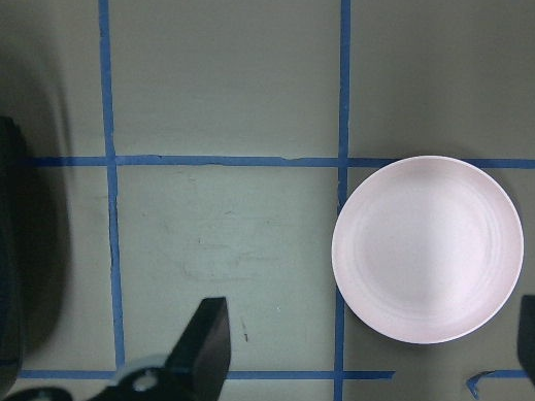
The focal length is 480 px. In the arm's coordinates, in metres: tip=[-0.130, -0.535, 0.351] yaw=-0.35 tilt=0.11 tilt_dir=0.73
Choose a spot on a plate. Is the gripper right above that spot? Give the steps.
Plate: pixel (429, 244)
Where the gripper would land: (339, 192)
Gap right in the image ~ 0.095 m
Gap up in the image ~ -0.059 m
Image right, in the arm's axes = (cos(yaw), sin(yaw)) = (cos(-0.35), sin(-0.35)) = (0.939, -0.343)
Image up, in the arm's axes = (-sin(yaw), cos(yaw)) = (0.343, 0.939)
Move = gap right * image right + gap up * image up = 0.095 * (0.939, -0.343) + (-0.059) * (0.343, 0.939) = (0.069, -0.088) m
New position = tip + move = (-0.130, -0.535) + (0.069, -0.088) = (-0.061, -0.623) m
Length of the move = sqrt(0.069**2 + (-0.088)**2) = 0.112 m
Lined up (within 0.02 m)? 0.112 >= 0.02, so no
